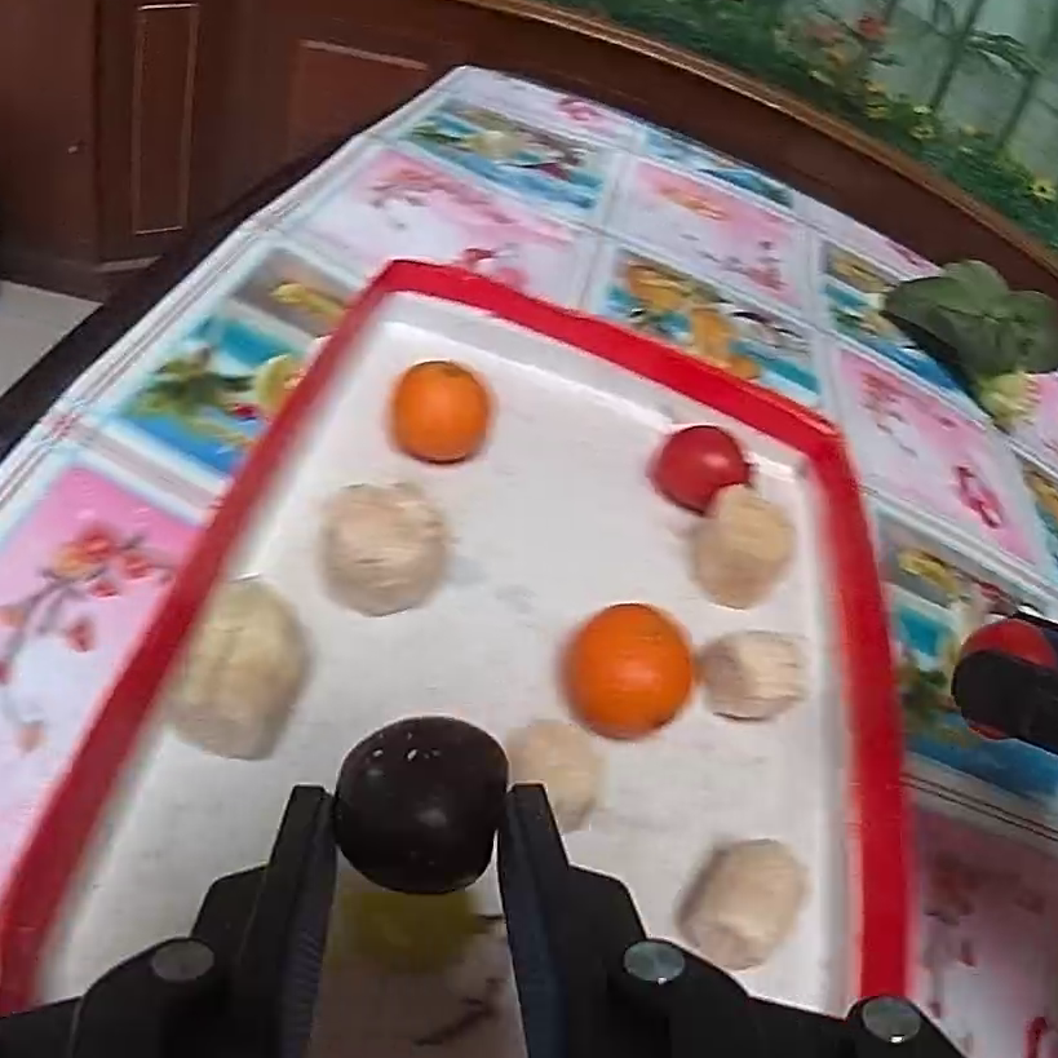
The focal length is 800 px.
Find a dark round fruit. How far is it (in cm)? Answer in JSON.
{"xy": [421, 808], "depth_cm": 11.3}
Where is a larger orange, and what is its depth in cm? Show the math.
Location: (628, 668)
Opposite edges: (566, 702), (689, 641)
Apparent size = sqrt((689 - 566)**2 + (702 - 641)**2) = 137 px
Real size ~ 3.7 cm
Depth = focal length * real size / apparent size = 800 * 3.7 / 137 = 21.6 cm
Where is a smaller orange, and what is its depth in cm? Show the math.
Location: (441, 410)
Opposite edges: (386, 414), (492, 414)
Apparent size = 492 - 386 = 106 px
Real size ~ 3.5 cm
Depth = focal length * real size / apparent size = 800 * 3.5 / 106 = 26.4 cm
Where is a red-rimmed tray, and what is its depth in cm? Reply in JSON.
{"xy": [864, 619], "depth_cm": 23.8}
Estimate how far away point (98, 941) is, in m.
0.157
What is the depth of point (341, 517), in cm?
20.9
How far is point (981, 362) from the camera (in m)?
0.403
